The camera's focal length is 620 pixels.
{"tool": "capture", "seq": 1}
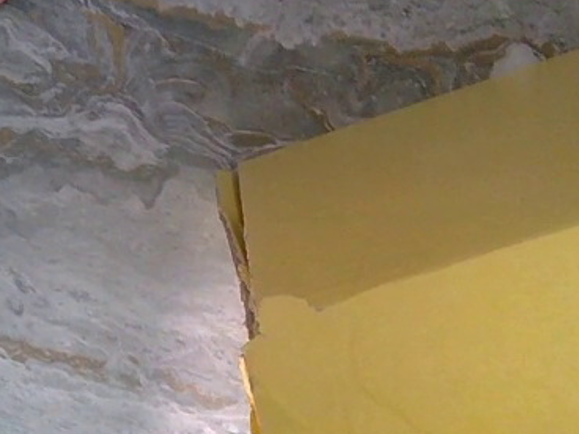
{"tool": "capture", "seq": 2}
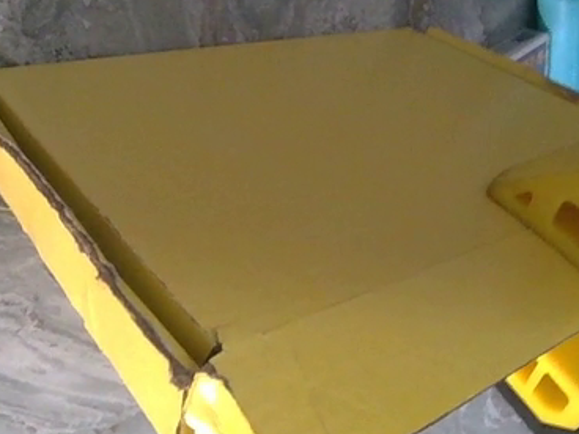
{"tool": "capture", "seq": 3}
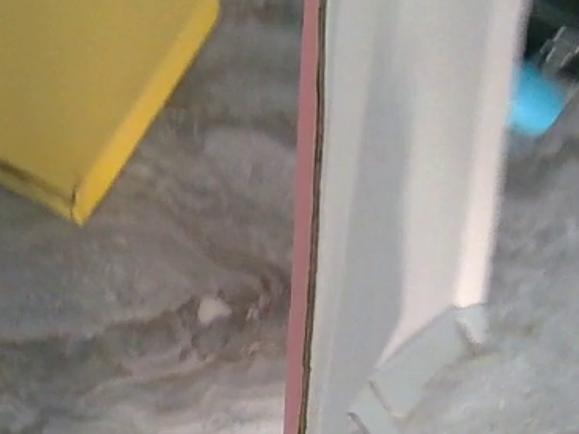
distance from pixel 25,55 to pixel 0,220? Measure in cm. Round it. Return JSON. {"value_cm": 10}
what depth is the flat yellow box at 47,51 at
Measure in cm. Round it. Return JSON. {"value_cm": 40}
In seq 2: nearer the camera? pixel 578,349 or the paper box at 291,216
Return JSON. {"value": "paper box at 291,216"}
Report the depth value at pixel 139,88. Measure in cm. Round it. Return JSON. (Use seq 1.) {"value_cm": 20}
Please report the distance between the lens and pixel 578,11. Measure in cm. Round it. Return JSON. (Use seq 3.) {"value_cm": 49}
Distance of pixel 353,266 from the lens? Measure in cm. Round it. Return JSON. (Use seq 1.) {"value_cm": 10}
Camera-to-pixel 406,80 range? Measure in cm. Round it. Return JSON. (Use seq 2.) {"value_cm": 24}
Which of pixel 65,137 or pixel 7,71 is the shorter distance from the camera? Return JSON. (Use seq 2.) {"value": "pixel 65,137"}
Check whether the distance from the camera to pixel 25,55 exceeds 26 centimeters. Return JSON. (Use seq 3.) {"value": true}
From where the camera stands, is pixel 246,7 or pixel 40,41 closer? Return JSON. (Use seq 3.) {"value": "pixel 40,41"}
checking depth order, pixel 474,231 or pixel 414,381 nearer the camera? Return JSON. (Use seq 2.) {"value": "pixel 414,381"}
